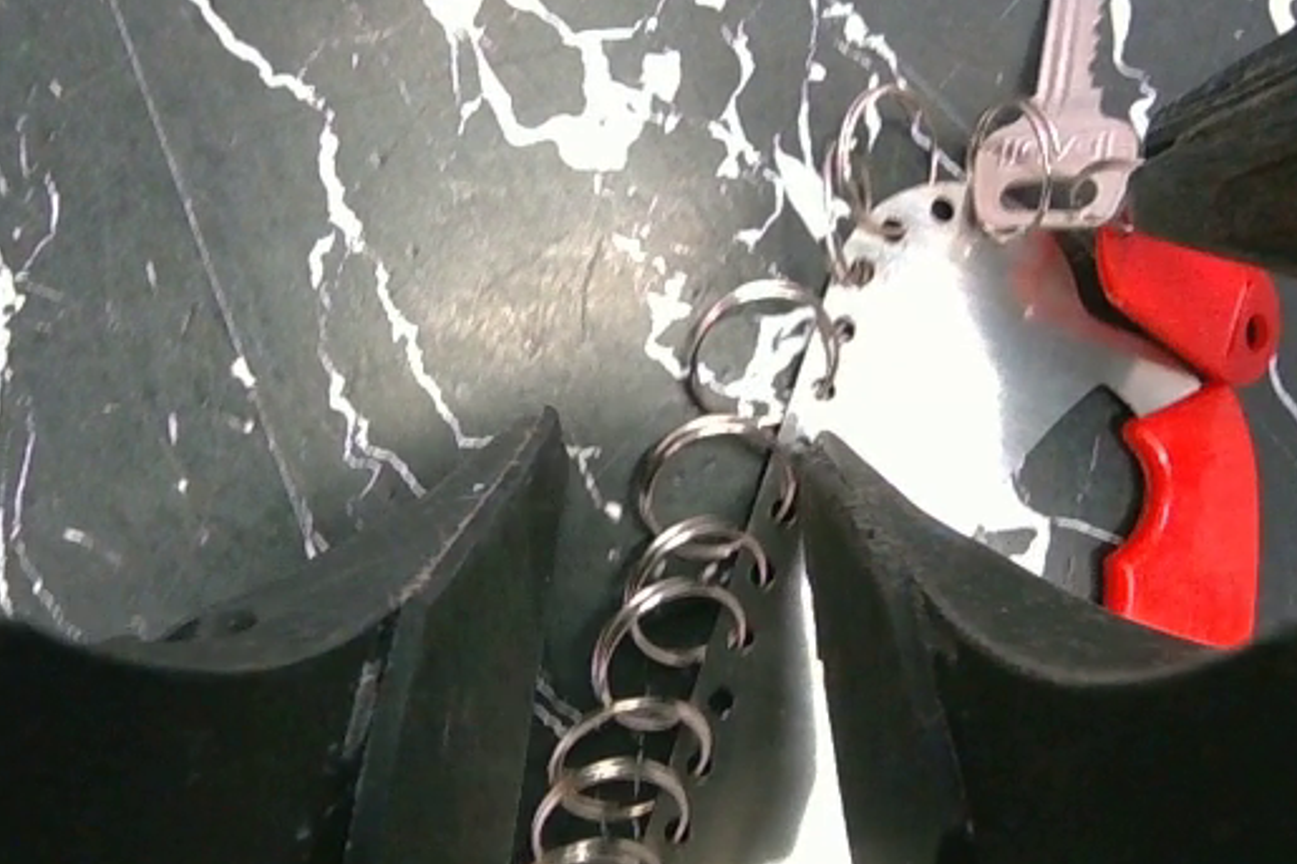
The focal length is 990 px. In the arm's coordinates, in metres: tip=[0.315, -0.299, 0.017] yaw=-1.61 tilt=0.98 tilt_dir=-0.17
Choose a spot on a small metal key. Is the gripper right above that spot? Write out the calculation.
Small metal key: pixel (1048, 170)
Where the gripper would land: (670, 453)
Error right in the image ≈ 0.062 m
Error up in the image ≈ 0.046 m
Image right, in the arm's axes = (cos(yaw), sin(yaw)) = (cos(-1.61), sin(-1.61)) = (-0.039, -0.999)
Image up, in the arm's axes = (-sin(yaw), cos(yaw)) = (0.999, -0.039)
Move = error right * image right + error up * image up = 0.062 * (-0.039, -0.999) + 0.046 * (0.999, -0.039) = (0.044, -0.064) m
New position = tip + move = (0.315, -0.299) + (0.044, -0.064) = (0.359, -0.363) m
Length of the move = sqrt(0.044^2 + (-0.064)^2) = 0.078 m
Lined up (within 0.02 m)? 0.078 >= 0.02, so no
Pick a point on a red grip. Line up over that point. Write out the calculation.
Red grip: pixel (1212, 308)
Where the gripper would land: (670, 453)
Error right in the image ≈ 0.089 m
Error up in the image ≈ 0.024 m
Image right, in the arm's axes = (cos(yaw), sin(yaw)) = (cos(-1.61), sin(-1.61)) = (-0.039, -0.999)
Image up, in the arm's axes = (-sin(yaw), cos(yaw)) = (0.999, -0.039)
Move = error right * image right + error up * image up = 0.089 * (-0.039, -0.999) + 0.024 * (0.999, -0.039) = (0.021, -0.090) m
New position = tip + move = (0.315, -0.299) + (0.021, -0.090) = (0.336, -0.389) m
Length of the move = sqrt(0.021^2 + (-0.090)^2) = 0.092 m
Lined up to begin with (within 0.02 m)? 0.092 >= 0.02, so no
